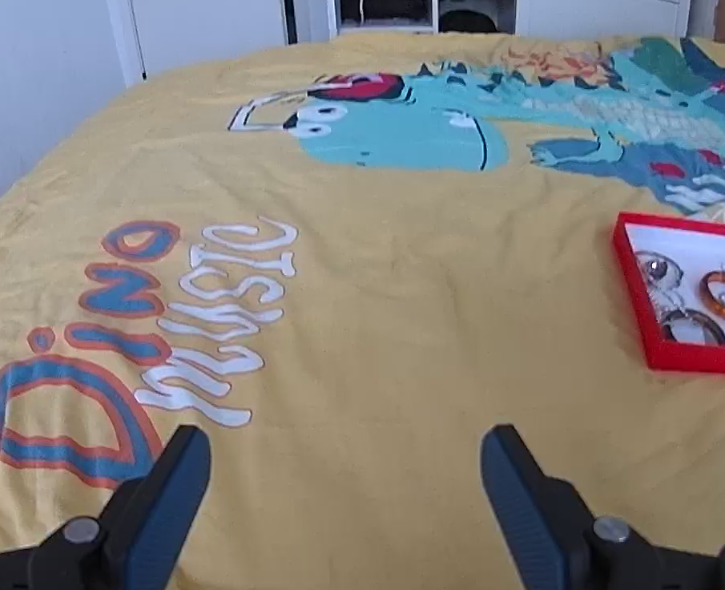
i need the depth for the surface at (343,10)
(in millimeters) 1691
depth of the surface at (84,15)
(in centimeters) 176.8
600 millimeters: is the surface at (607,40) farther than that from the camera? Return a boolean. True
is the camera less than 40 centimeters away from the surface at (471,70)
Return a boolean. False
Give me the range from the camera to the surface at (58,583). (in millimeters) 58
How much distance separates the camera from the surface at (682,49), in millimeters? 998
